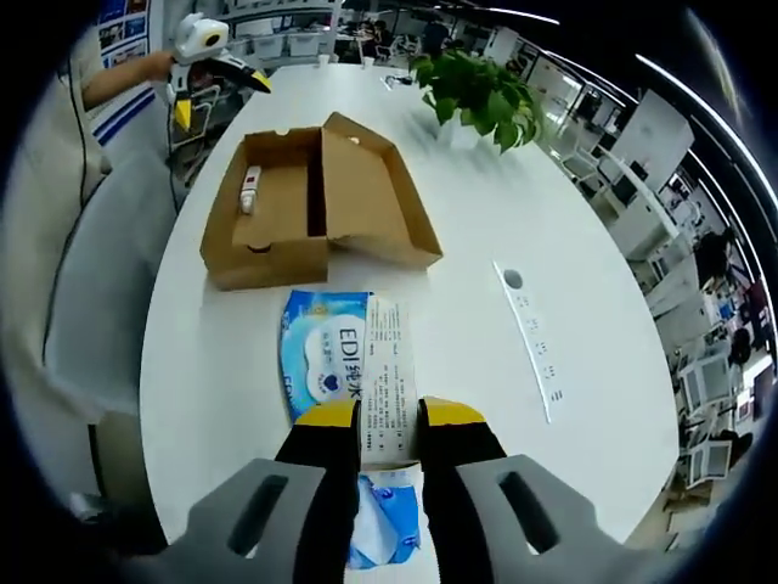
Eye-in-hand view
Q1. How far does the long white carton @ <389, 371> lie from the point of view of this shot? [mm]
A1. 124 mm.

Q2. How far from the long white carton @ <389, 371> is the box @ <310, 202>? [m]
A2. 0.367 m.

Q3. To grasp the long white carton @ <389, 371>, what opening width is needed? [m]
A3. 0.026 m.

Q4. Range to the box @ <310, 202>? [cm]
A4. 40.8 cm.

